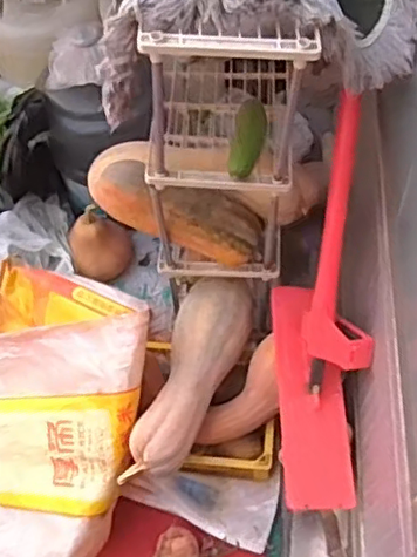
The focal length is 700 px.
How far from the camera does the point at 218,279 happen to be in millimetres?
1379

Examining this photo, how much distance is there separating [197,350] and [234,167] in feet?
1.307

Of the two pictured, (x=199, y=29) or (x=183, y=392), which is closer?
(x=199, y=29)

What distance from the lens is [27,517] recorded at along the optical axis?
1.377 m

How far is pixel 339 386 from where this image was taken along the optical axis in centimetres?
129.2

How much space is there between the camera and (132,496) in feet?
4.568

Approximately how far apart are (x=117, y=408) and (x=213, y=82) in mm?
598

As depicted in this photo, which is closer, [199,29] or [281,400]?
[199,29]

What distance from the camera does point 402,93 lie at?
1143 millimetres

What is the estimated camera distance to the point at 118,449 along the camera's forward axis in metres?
1.245

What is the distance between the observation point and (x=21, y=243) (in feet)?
5.060

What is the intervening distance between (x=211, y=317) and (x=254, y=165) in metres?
0.361

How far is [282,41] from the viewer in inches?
33.53

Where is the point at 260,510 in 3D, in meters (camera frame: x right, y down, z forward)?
(0.105, 0.453, 1.414)

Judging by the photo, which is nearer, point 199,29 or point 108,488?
point 199,29

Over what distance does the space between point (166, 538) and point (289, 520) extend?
232mm

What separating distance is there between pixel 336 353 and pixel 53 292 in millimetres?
528

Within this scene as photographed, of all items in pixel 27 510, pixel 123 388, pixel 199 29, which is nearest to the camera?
pixel 199 29

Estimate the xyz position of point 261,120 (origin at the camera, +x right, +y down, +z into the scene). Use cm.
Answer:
(8.6, -25.4, 110.3)

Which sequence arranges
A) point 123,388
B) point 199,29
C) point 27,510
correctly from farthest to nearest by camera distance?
point 27,510 → point 123,388 → point 199,29

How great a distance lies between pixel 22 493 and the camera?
1.406 meters

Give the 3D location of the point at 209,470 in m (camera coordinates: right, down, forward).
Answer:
(0.003, 0.381, 1.437)

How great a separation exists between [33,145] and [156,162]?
62.5cm
